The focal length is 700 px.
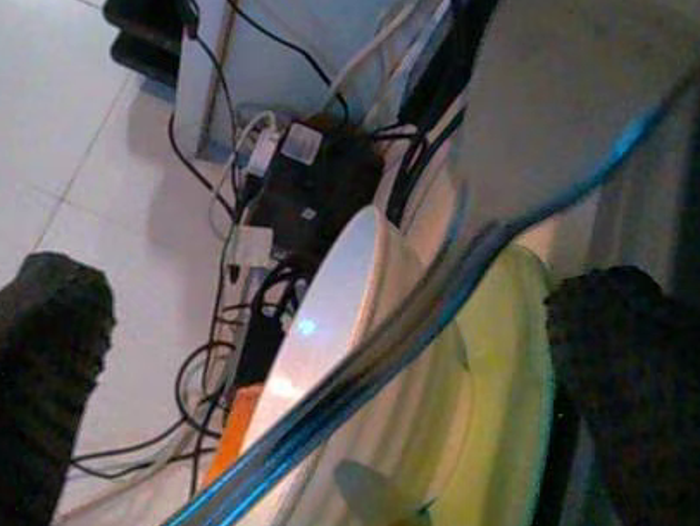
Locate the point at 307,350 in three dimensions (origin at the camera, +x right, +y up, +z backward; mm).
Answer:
(-22, -46, -361)

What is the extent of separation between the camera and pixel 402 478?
25.2 cm

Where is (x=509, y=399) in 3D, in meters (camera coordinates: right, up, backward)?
(0.054, -0.046, -0.243)

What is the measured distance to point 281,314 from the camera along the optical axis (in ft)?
2.040

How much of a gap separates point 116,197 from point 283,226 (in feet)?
0.911

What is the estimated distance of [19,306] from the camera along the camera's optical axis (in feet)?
0.256

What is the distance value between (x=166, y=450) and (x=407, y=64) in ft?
1.687

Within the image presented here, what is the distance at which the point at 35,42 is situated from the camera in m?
0.889

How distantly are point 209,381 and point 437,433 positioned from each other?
1.986 feet

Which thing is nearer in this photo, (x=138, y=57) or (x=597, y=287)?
(x=597, y=287)

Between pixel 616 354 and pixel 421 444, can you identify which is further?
pixel 421 444

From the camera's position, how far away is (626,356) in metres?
0.087

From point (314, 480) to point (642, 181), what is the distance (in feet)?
0.500

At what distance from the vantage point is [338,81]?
25.76 inches

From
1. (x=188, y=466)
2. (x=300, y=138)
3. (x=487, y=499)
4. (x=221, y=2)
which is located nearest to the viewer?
(x=487, y=499)

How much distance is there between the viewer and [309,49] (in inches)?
24.86

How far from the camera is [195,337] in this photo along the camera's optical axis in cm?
84.5

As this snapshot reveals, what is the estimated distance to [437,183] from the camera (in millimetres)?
495

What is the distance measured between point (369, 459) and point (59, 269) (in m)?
0.168

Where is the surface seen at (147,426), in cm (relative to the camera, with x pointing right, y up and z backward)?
(-23.9, -19.3, -80.4)

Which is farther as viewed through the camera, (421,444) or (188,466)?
(188,466)

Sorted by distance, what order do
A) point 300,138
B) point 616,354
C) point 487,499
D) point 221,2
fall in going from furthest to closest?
1. point 300,138
2. point 221,2
3. point 487,499
4. point 616,354

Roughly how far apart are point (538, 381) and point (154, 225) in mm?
719
